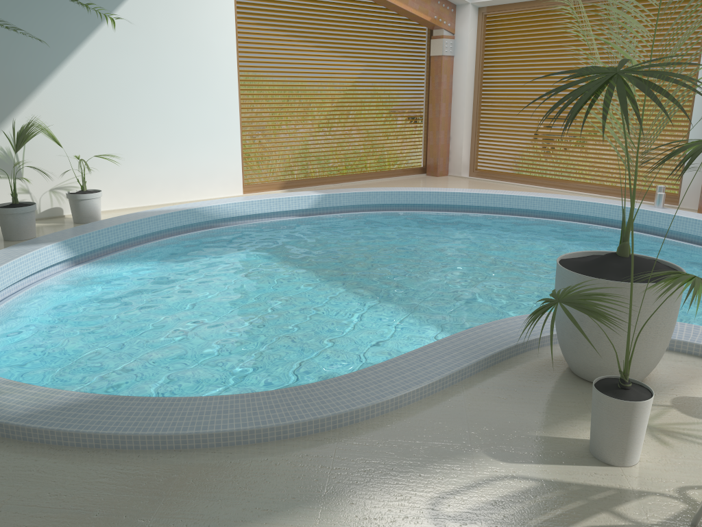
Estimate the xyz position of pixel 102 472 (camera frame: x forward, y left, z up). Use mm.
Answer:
(2598, 1062, -892)

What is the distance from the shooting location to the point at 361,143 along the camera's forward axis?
54.5 ft

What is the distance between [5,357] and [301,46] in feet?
24.0

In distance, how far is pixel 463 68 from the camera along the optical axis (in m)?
11.0

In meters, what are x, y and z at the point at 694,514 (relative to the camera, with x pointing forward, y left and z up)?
(2.28, -1.29, -0.94)

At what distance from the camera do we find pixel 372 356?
436cm

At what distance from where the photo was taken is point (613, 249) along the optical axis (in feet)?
24.1

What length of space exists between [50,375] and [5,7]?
5.05 m

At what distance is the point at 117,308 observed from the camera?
5.30 meters

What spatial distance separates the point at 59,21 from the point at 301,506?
279 inches

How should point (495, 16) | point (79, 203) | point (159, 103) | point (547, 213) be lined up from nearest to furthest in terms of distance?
point (79, 203)
point (159, 103)
point (547, 213)
point (495, 16)

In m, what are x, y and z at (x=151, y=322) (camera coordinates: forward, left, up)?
(4.97, 1.63, -0.49)

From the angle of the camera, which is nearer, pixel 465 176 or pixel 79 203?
pixel 79 203

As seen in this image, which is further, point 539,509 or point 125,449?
point 125,449

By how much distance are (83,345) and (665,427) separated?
3.86 meters

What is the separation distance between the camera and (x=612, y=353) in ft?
10.5

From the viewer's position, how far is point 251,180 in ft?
55.8

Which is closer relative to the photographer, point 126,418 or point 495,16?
point 126,418

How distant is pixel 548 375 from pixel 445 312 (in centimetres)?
177

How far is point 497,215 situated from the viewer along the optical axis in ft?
30.6

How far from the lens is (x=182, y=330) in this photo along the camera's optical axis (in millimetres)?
4816

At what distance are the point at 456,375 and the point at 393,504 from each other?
1.11 metres

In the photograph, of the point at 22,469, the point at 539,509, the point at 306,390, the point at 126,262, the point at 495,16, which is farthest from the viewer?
the point at 495,16
